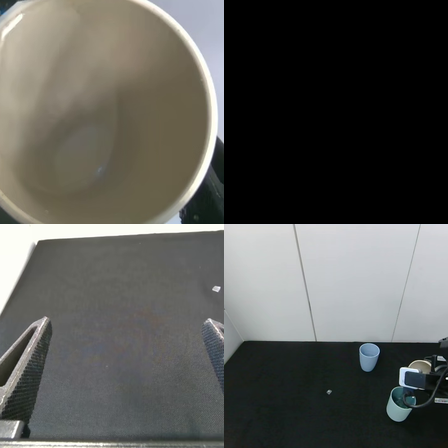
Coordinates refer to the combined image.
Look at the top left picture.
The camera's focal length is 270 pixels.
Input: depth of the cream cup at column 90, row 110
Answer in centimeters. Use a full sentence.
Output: In camera coordinates, the cream cup at column 90, row 110 has a depth of 12.0 cm.
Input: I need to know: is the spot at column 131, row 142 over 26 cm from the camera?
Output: no
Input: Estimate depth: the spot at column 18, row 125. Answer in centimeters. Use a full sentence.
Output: The spot at column 18, row 125 lies at roughly 10.1 cm from the camera.
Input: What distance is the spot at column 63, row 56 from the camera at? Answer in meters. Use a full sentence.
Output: The camera is separated from the spot at column 63, row 56 by 0.105 m.
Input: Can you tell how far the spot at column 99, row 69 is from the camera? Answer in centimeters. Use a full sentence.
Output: The z-distance from the camera to the spot at column 99, row 69 is 11.3 cm.
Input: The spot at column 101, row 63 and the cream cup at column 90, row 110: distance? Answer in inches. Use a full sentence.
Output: Measured in 3D, the distance from the spot at column 101, row 63 to the cream cup at column 90, row 110 is 0.9 in.
